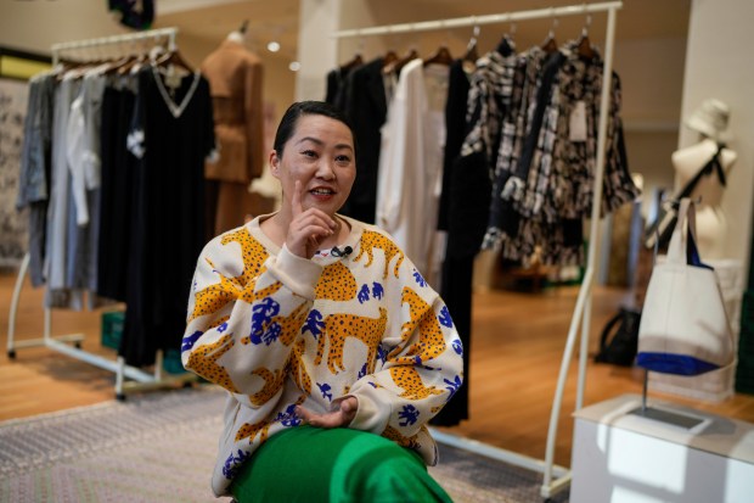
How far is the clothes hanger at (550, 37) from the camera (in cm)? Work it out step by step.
Edge pixels: (556, 18), (548, 53)
Real size ≈ 15.5 cm
Size in the image = √((556 − 548)² + (53 − 18)²) = 36 px
Focal length ≈ 730 px
Depth = focal length × real size / size in the image = 730 × 15.5 / 36 = 314.3 cm
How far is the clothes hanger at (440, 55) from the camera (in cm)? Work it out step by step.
Edge pixels: (424, 60), (453, 60)
Real size ≈ 12.8 cm
Size in the image = 453 − 424 = 29 px
Depth = focal length × real size / size in the image = 730 × 12.8 / 29 = 322.2 cm
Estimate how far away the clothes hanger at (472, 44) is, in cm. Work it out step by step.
Edge pixels: (480, 26), (467, 62)
Real size ≈ 17.0 cm
Size in the image = √((480 − 467)² + (62 − 26)²) = 38 px
Depth = focal length × real size / size in the image = 730 × 17.0 / 38 = 326.6 cm
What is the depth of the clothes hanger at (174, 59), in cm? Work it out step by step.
Edge pixels: (154, 57), (190, 65)
Real size ≈ 19.2 cm
Size in the image = √((190 − 154)² + (65 − 57)²) = 37 px
Depth = focal length × real size / size in the image = 730 × 19.2 / 37 = 378.8 cm
